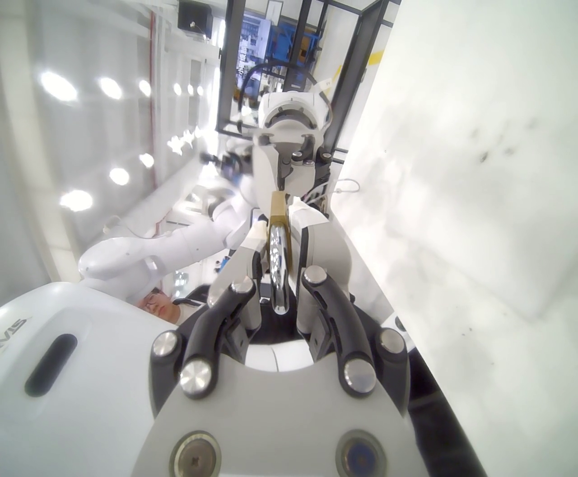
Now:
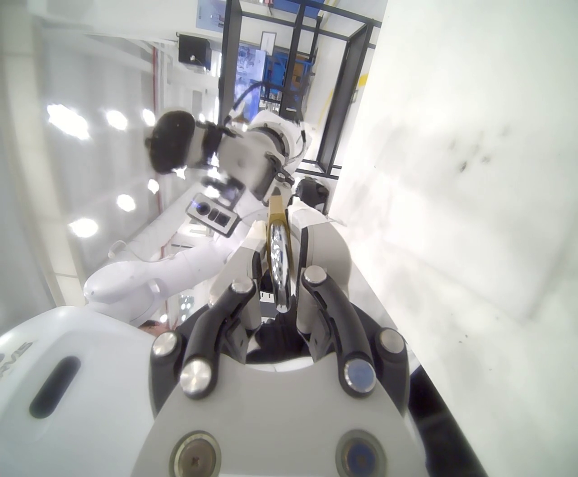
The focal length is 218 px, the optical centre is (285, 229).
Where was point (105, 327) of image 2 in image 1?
[102, 305]
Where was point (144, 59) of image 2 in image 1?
[141, 24]
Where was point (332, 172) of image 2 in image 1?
[336, 156]
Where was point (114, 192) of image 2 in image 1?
[108, 165]
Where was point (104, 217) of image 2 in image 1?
[97, 191]
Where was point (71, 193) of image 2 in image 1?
[64, 164]
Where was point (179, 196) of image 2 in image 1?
[175, 171]
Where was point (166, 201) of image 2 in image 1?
[161, 176]
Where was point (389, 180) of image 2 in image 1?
[400, 166]
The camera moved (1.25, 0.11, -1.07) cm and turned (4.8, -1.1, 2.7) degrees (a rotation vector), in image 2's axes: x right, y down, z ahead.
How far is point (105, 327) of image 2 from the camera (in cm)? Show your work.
Same point in image 1: (102, 305)
Lens distortion: too large to triangulate
Depth by eye ~ 29.0 cm
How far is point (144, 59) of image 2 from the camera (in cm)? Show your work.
Same point in image 1: (141, 24)
Lens distortion: too large to triangulate
Depth by eye ~ 389.8 cm
